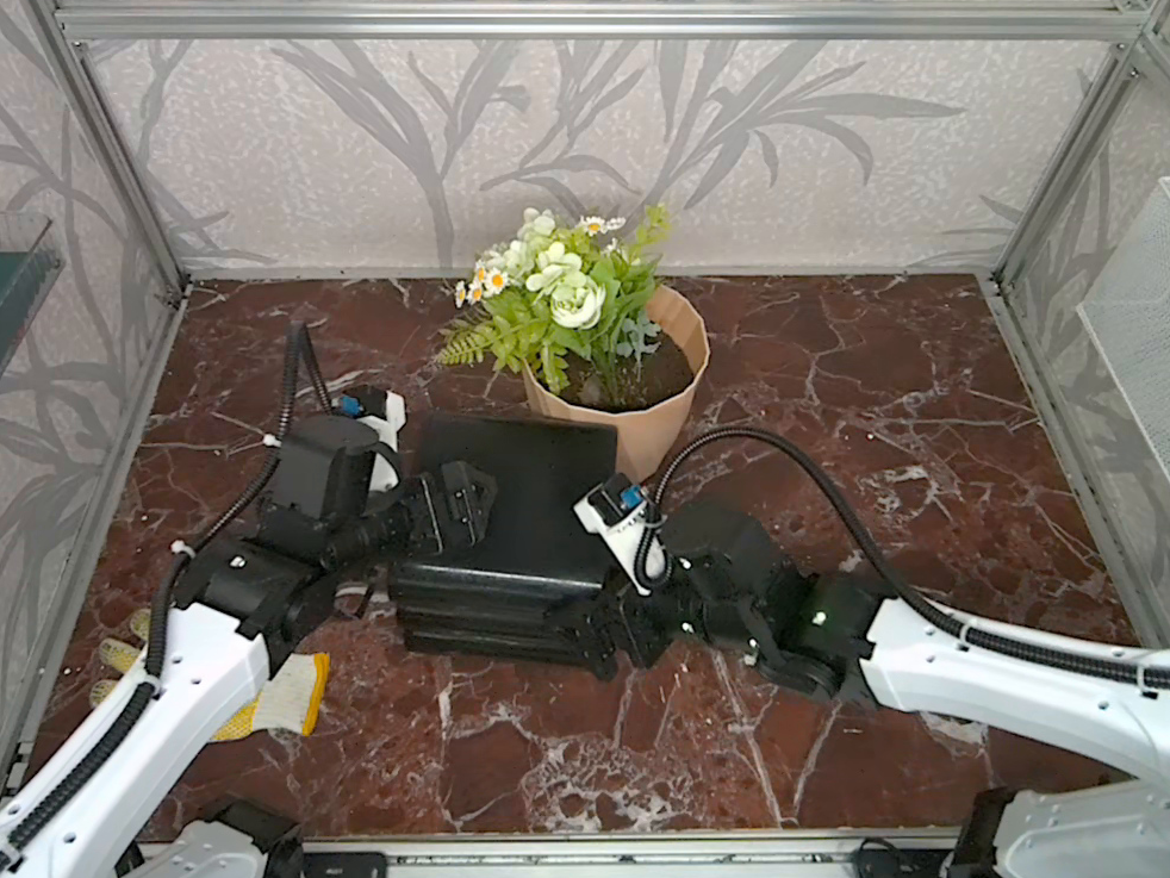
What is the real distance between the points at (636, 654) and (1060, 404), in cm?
77.0
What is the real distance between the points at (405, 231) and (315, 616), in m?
0.723
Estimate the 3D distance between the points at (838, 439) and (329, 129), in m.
0.733
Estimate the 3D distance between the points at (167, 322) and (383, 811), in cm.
74.6
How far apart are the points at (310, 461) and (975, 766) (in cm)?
68.3
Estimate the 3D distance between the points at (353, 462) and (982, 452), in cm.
78.8
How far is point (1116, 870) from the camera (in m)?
0.549
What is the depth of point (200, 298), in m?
1.215
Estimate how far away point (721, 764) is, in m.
0.824
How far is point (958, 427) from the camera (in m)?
1.071
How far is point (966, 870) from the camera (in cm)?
65.7
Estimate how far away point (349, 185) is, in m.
1.164
